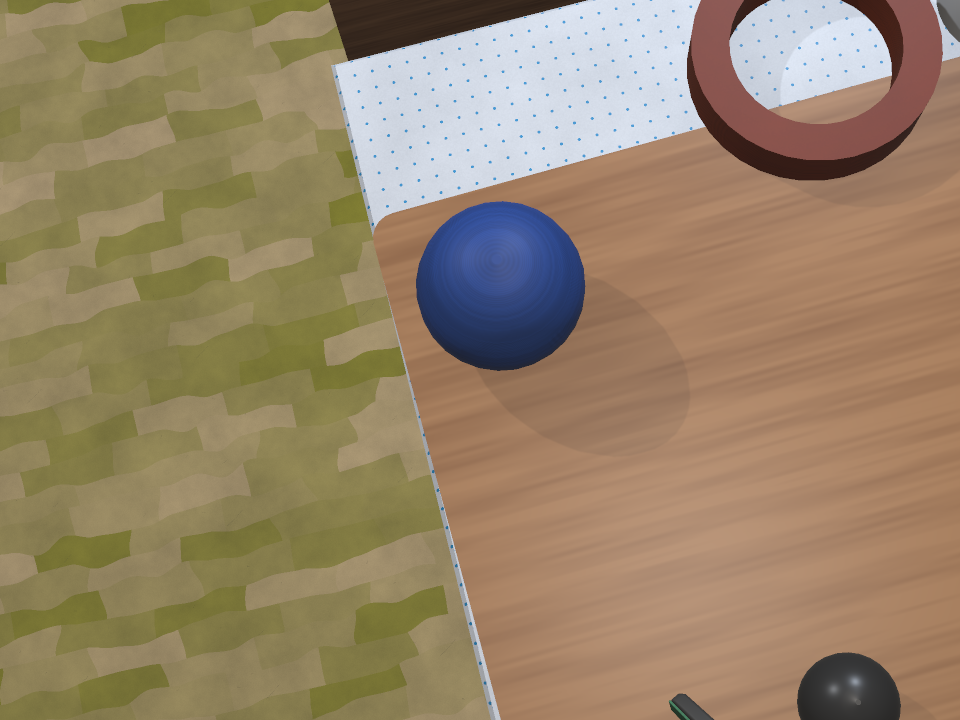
[request] Estimate the distance from the camera to the ball located at (848, 690).
1: 2205 millimeters 2: 564 millimeters 3: 4361 millimeters 4: 1115 millimeters
[reply] 2
[request] Estimate the distance from the camera to the surface at (869, 716).
1: 988 millimeters 2: 561 millimeters
[reply] 2
[request] Estimate the distance from the camera to the surface at (251, 283).
1: 1587 millimeters 2: 873 millimeters 3: 264 millimeters 4: 480 millimeters
[reply] 1
[request] Estimate the distance from the camera to the surface at (69, 100).
1: 3185 millimeters 2: 1654 millimeters 3: 6133 millimeters
[reply] 2
[request] Estimate the distance from the camera to the surface at (849, 662).
1: 1213 millimeters 2: 270 millimeters 3: 573 millimeters 4: 128 millimeters
[reply] 3
